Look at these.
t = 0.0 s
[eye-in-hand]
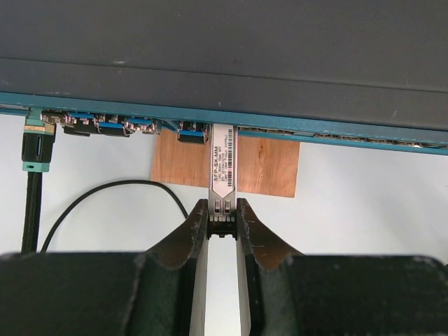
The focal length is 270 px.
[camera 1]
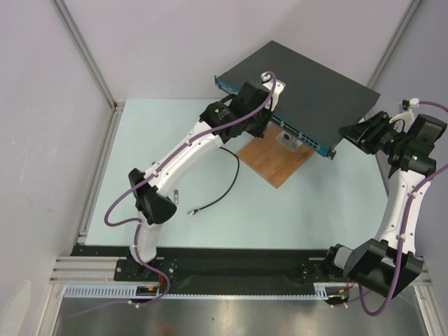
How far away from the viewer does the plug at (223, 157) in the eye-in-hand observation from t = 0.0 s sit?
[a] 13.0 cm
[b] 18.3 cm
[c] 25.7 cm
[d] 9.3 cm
a
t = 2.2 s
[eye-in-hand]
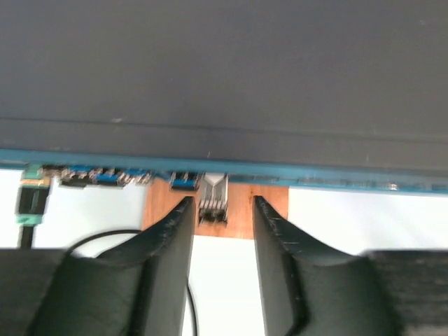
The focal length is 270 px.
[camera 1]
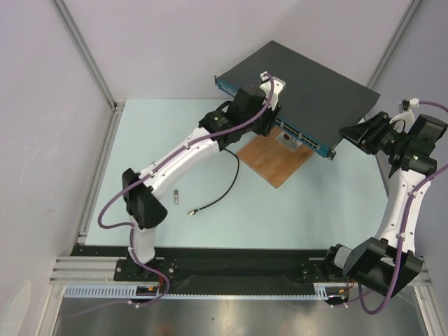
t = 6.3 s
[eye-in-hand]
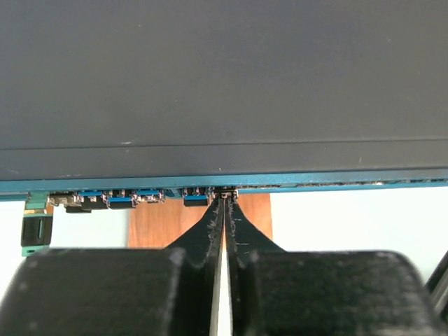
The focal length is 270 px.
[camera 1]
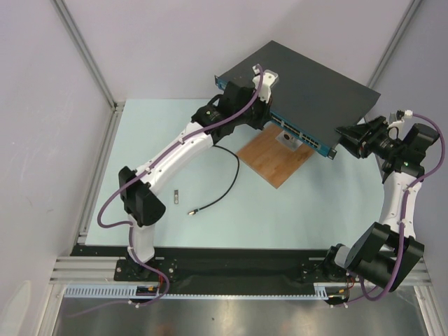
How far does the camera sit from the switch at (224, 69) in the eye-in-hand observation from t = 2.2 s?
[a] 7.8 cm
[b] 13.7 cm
b
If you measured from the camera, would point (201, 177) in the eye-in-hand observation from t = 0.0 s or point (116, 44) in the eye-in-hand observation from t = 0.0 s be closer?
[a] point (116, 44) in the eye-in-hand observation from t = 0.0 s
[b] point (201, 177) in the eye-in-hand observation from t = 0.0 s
a
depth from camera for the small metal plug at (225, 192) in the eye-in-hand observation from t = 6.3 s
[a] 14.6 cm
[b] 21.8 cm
a
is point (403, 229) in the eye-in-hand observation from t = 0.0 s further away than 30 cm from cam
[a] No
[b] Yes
b
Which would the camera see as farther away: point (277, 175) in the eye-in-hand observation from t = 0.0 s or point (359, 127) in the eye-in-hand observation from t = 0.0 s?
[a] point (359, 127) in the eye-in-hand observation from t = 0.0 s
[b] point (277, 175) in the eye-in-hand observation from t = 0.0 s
b
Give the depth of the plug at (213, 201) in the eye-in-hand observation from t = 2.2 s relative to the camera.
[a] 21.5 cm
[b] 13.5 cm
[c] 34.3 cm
b
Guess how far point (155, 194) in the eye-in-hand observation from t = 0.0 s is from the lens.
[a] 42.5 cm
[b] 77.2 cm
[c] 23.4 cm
a
